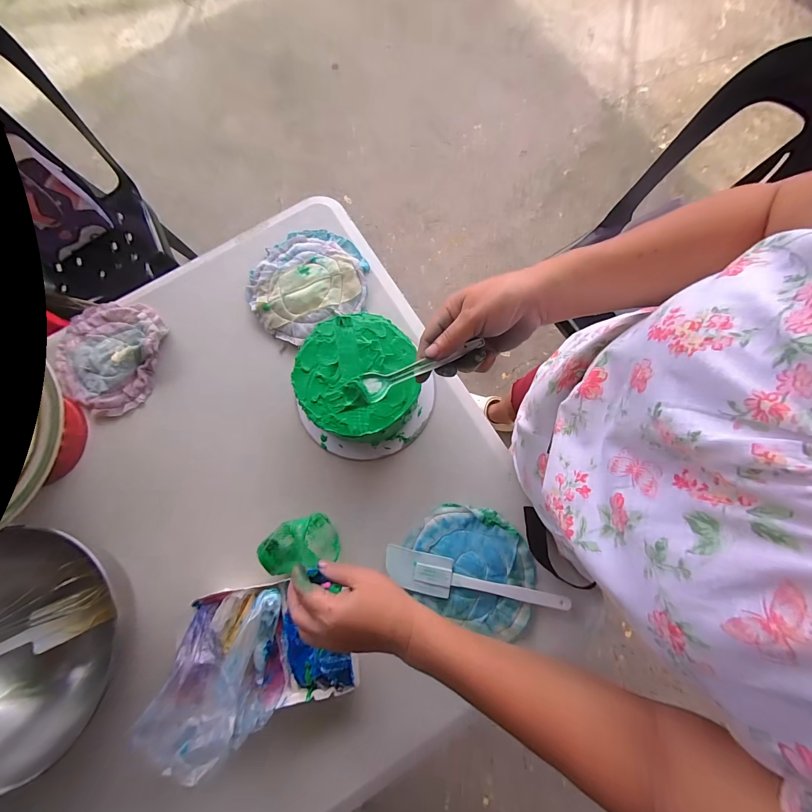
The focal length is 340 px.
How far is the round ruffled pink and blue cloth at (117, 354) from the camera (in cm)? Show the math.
Edge pixels: (53, 359), (157, 358)
Physical span ≈ 15.0 cm
Span in the image = sqrt((157 - 53)^2 + (359 - 358)^2) = 104 px
Distance from the camera = focal length * physical span / span in the image = 340 * 15.0 / 104 = 49.0 cm
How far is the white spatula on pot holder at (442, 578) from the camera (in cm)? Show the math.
Edge pixels: (385, 563), (569, 610)
Physical span ≈ 23.8 cm
Span in the image = sqrt((569 - 385)^2 + (610 - 563)^2) = 190 px
Distance from the camera = focal length * physical span / span in the image = 340 * 23.8 / 190 = 42.6 cm
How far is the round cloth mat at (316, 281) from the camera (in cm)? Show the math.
Edge pixels: (254, 316), (361, 254)
Physical span ≈ 18.5 cm
Span in the image = sqrt((361 - 254)^2 + (316 - 254)^2) = 124 px
Distance from the camera = focal length * physical span / span in the image = 340 * 18.5 / 124 = 50.7 cm
